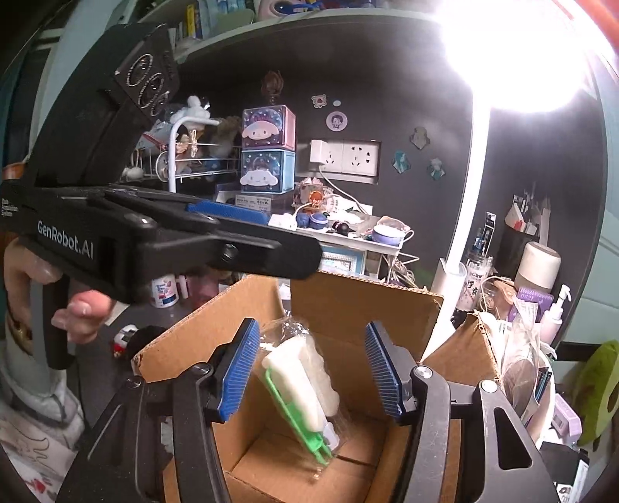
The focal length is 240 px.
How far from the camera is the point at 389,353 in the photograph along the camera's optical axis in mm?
89

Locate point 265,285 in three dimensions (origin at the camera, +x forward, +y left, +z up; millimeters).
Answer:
(200, 37, -19)

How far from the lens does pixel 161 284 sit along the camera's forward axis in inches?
15.59

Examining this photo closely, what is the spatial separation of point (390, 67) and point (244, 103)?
0.383 meters

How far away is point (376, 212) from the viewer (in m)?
0.519

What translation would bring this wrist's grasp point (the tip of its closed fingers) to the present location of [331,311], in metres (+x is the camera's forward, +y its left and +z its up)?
(0.074, -0.018, -0.004)

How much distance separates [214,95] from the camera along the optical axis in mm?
530

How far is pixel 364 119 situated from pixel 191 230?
0.523 m

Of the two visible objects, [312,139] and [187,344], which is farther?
[312,139]

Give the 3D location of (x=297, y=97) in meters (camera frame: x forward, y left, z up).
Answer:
(0.476, 0.028, 0.404)

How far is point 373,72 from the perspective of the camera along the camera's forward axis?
39.0 cm

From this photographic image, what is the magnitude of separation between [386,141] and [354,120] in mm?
87

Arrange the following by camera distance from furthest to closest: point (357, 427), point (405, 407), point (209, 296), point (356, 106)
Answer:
1. point (356, 106)
2. point (209, 296)
3. point (357, 427)
4. point (405, 407)

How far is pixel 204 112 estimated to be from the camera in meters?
0.383

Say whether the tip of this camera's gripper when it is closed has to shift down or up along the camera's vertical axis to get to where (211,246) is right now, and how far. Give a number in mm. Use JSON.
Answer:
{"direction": "up", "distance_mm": 42}

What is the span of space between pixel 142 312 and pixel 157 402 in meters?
0.435

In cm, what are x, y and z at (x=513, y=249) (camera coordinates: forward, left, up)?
(36.2, -43.0, 3.1)

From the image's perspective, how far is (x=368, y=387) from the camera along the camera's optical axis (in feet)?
0.715

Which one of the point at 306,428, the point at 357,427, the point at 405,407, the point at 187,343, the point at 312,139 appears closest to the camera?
the point at 405,407

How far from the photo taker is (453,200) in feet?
1.445

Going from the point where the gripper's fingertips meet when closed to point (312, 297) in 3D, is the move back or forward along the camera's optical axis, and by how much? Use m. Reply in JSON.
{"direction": "forward", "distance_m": 0.074}

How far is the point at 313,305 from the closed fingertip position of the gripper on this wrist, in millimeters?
77

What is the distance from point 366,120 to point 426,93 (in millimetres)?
159

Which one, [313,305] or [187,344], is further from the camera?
[313,305]

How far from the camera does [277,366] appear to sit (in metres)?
0.171

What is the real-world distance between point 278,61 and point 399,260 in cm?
53.2

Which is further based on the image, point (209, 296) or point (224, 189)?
point (224, 189)
